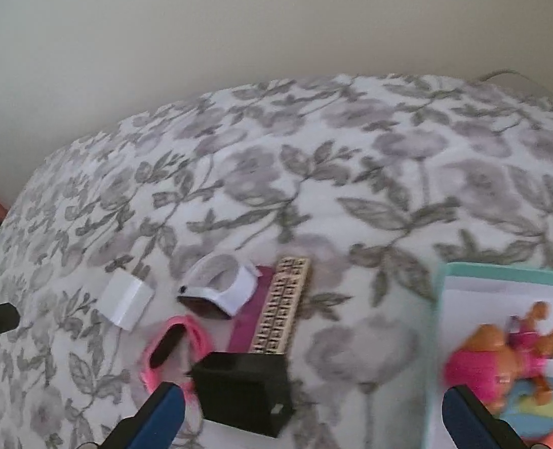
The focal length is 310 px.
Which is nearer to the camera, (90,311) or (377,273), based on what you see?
(377,273)

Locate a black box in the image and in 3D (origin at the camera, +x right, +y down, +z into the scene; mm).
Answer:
(245, 400), at (-19, 92, 146)

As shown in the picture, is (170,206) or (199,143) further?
(199,143)

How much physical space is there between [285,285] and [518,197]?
0.211m

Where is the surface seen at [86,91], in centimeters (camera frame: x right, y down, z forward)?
(-41.3, -31.2, 54.6)

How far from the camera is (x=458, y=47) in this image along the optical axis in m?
0.332

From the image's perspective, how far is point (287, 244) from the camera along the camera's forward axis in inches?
9.53

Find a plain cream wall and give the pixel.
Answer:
[285,18]

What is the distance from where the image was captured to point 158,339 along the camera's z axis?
0.207 m

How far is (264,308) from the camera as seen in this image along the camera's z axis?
200 mm

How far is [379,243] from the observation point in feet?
0.721

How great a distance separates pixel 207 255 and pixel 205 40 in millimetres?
387

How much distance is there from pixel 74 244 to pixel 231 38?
1.214ft

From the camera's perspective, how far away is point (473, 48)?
322 mm

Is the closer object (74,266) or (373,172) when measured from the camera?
(373,172)

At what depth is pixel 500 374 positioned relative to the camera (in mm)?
108

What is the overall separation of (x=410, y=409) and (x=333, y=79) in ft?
1.298

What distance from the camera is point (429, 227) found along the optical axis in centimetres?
21.4

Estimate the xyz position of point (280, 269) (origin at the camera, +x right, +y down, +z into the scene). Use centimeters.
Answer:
(0.3, 3.1, 21.5)
